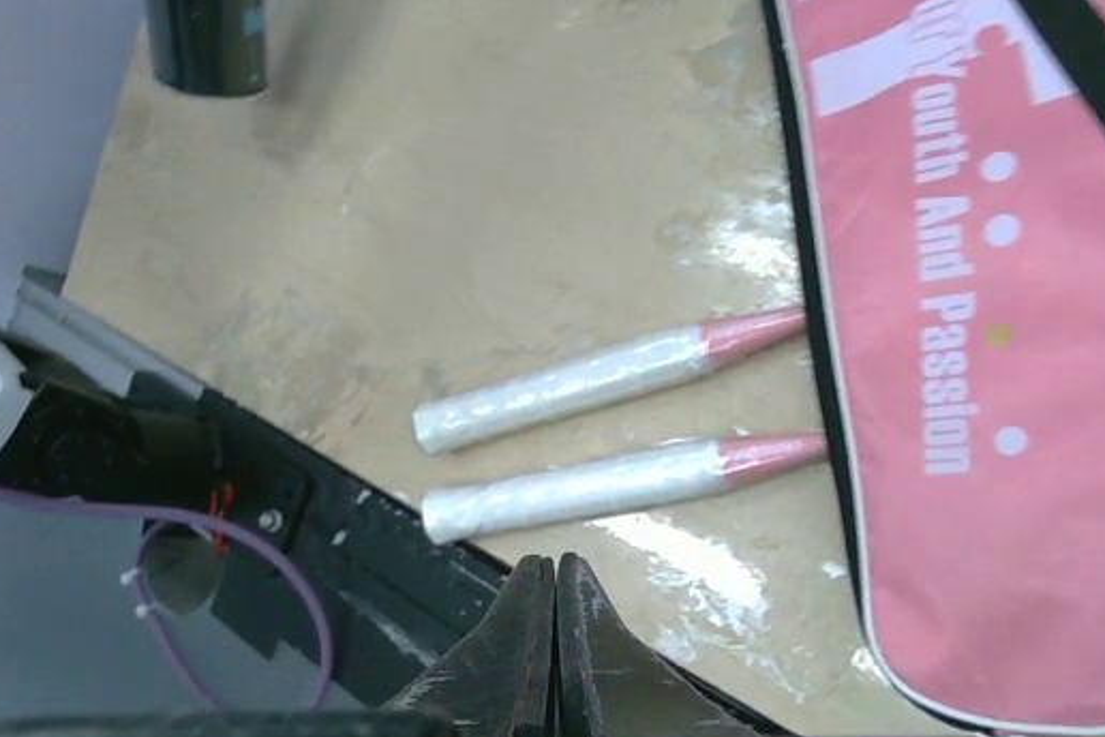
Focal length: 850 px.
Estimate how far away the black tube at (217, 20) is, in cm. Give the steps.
True size: about 6.2 cm
Opposite edges: (149, 23), (264, 18)
Size in the image = sqrt((264 - 149)^2 + (23 - 18)^2) = 115 px
Distance from the camera = focal length * true size / size in the image = 850 * 6.2 / 115 = 45.8 cm
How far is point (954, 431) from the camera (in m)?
0.301
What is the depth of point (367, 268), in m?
0.505
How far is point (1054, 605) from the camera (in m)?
0.279
